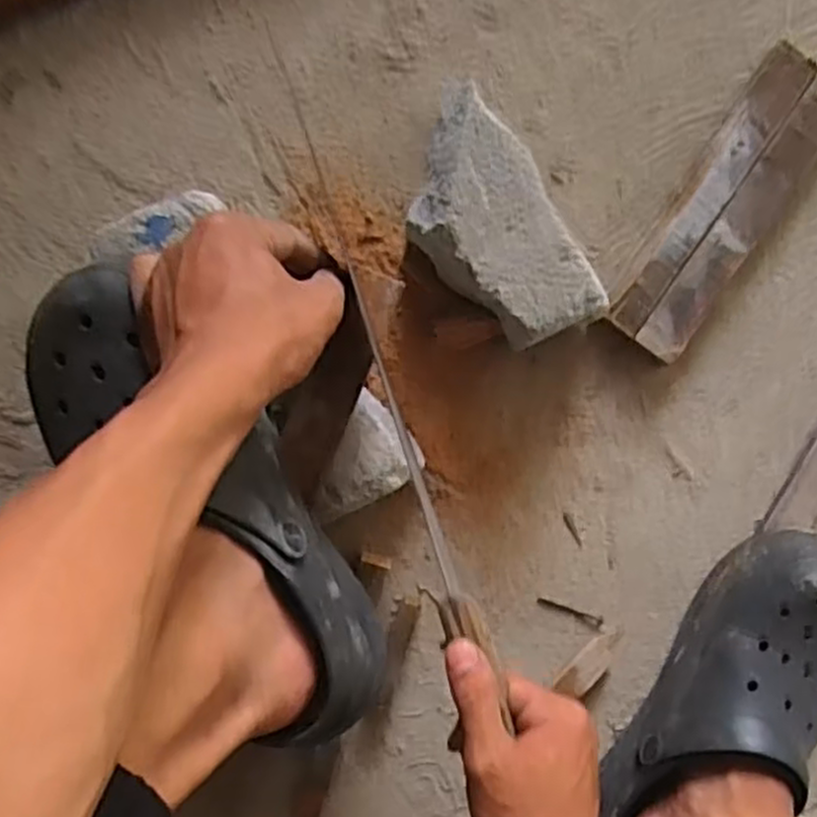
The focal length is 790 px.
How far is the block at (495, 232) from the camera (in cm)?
49.5
